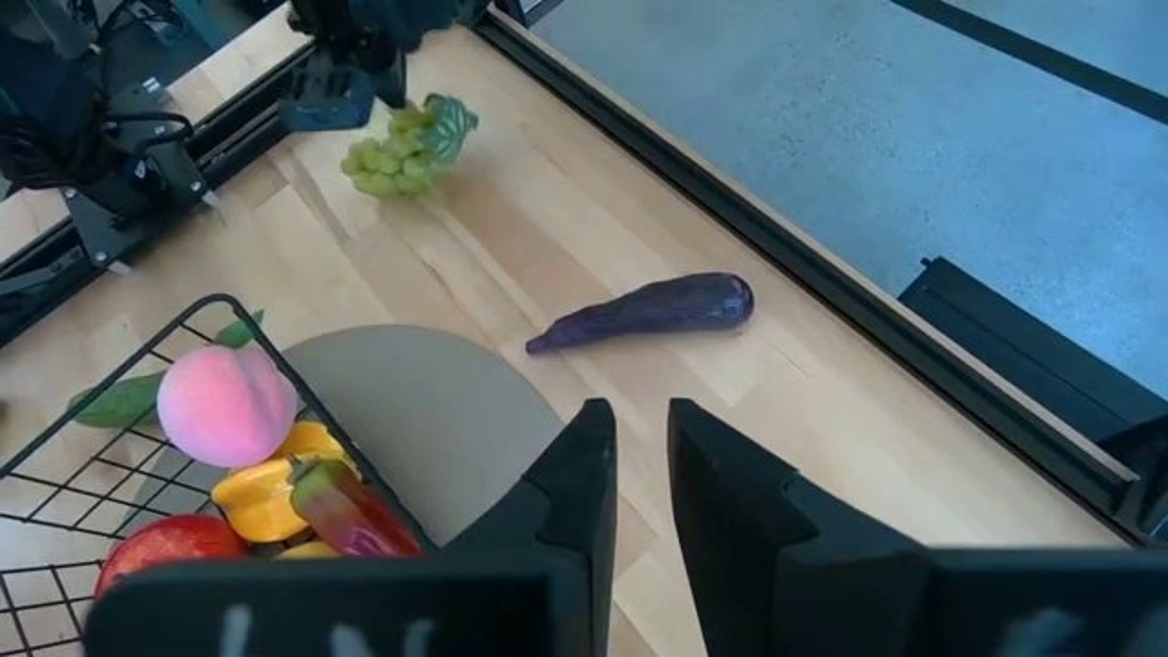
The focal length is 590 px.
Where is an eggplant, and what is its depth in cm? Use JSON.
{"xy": [699, 302], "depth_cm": 40.3}
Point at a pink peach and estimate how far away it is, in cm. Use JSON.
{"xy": [225, 393], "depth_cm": 34.9}
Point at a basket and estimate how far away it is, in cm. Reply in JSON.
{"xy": [156, 484], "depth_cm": 46.7}
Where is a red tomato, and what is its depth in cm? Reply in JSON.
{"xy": [185, 537], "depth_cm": 36.7}
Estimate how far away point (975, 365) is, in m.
0.366
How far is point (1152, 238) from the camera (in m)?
1.198
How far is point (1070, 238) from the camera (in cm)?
123.3
